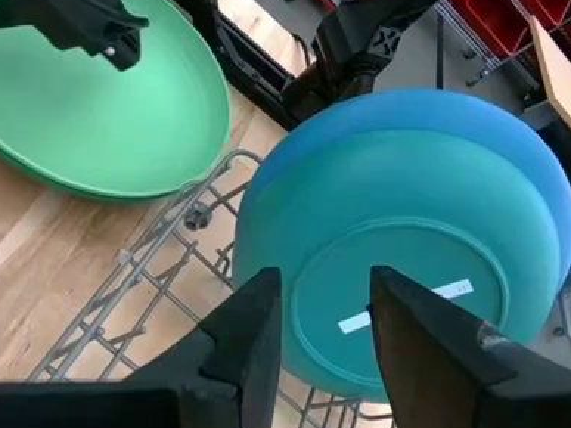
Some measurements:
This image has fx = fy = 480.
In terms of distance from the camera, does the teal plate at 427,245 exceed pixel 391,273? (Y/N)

Y.

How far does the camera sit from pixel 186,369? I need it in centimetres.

6.1

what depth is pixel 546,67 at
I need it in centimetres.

197.6

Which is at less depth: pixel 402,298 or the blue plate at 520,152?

pixel 402,298

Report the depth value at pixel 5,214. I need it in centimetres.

34.7

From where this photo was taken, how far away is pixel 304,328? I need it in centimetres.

33.4

